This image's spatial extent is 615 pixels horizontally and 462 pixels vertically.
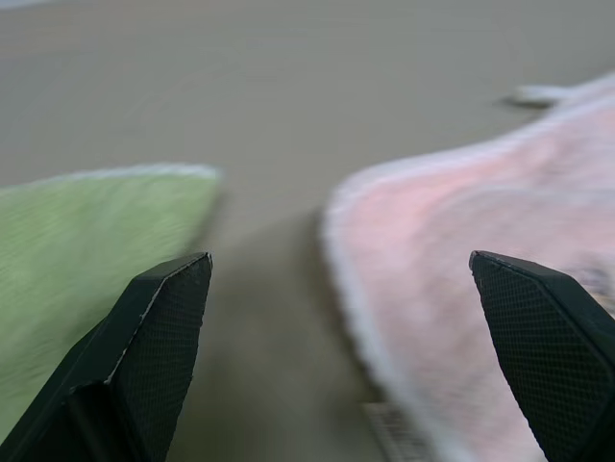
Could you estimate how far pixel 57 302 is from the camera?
0.408 ft

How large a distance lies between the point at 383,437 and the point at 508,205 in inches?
4.90

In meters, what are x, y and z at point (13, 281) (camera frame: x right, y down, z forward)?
(-0.103, 0.017, 0.131)

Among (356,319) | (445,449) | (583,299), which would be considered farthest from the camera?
(356,319)

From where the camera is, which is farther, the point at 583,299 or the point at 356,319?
the point at 356,319

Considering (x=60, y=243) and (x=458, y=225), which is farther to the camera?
(x=458, y=225)

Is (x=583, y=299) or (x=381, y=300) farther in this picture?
(x=381, y=300)

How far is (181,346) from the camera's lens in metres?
0.081

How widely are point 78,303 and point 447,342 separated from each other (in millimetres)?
133

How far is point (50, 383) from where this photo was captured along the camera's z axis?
5.8 centimetres

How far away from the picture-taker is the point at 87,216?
156 mm

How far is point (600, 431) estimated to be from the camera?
0.061m

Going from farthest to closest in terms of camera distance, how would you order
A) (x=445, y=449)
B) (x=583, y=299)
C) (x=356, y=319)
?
(x=356, y=319) > (x=445, y=449) > (x=583, y=299)

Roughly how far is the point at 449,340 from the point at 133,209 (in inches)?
5.50

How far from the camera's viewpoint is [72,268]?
13.5 cm

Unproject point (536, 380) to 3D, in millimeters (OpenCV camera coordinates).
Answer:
(46, 30, 75)

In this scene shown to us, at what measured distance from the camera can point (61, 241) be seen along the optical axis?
145mm

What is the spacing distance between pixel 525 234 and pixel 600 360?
4.88 inches

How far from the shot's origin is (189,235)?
0.533 ft

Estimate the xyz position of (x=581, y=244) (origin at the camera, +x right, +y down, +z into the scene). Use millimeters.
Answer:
(121, 5, 166)

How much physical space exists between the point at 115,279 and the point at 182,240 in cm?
3.2

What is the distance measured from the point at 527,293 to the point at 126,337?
7.8 cm

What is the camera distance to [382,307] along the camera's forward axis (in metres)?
0.157
